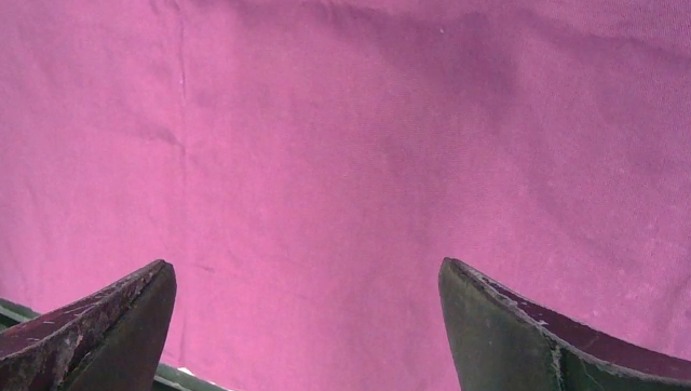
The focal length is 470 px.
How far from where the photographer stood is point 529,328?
0.091 meters

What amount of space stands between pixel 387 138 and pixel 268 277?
12.9 cm

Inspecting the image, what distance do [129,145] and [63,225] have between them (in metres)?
0.111

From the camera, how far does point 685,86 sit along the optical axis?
0.704 ft

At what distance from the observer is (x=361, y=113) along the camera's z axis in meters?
0.265

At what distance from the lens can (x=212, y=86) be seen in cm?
28.9

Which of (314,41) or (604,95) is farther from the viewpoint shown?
(314,41)

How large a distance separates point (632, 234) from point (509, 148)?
2.91 inches

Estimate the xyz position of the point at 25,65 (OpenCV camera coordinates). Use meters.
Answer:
(-0.239, -0.097, 0.334)

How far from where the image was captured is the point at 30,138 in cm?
35.5

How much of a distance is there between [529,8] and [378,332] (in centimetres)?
20.5

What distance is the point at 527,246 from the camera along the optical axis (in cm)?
25.8

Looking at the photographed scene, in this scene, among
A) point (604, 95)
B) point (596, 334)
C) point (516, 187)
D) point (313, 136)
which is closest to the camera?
point (596, 334)

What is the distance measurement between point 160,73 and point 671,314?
32.4 cm

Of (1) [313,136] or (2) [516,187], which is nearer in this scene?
(2) [516,187]

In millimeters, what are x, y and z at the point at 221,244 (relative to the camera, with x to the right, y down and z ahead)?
(-88, 35, 325)

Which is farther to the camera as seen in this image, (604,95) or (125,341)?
(604,95)

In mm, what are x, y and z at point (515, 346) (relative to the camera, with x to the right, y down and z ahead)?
(34, 30, 95)

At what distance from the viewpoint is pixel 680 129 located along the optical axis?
22.0 cm

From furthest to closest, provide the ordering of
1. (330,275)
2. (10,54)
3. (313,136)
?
1. (10,54)
2. (330,275)
3. (313,136)

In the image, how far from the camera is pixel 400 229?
0.279m

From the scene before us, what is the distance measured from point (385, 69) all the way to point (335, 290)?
0.468 feet

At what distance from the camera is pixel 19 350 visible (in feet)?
0.234
